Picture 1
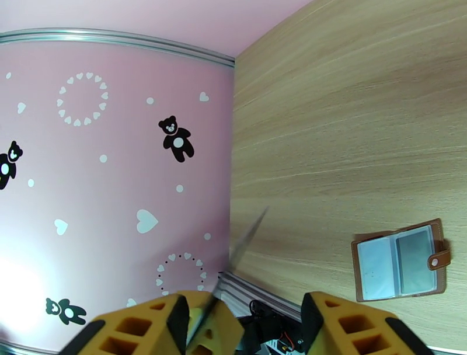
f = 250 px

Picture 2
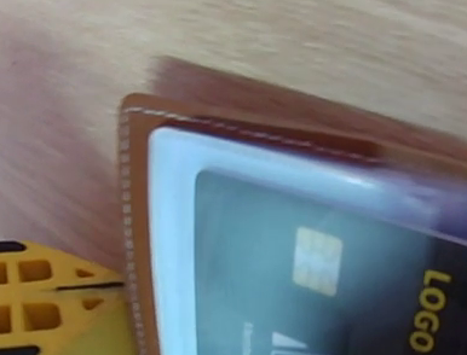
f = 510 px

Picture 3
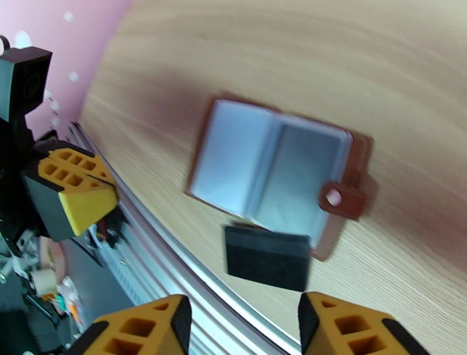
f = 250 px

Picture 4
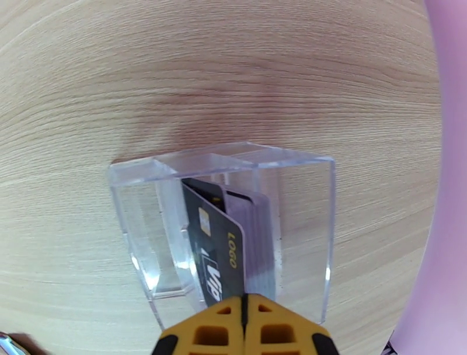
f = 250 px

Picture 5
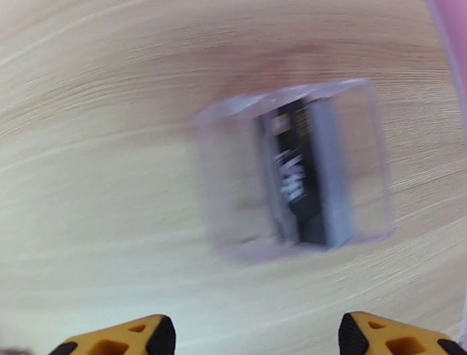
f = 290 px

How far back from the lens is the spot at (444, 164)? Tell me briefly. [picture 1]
24.5 cm or so.

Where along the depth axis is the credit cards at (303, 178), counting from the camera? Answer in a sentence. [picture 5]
I'd estimate 16.3 cm.

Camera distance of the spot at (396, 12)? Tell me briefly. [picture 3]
14.8 cm or so.

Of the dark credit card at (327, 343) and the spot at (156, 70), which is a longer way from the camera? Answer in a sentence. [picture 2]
The spot at (156, 70) is more distant.

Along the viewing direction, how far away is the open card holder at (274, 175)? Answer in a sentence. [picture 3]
I'd estimate 20.3 cm.

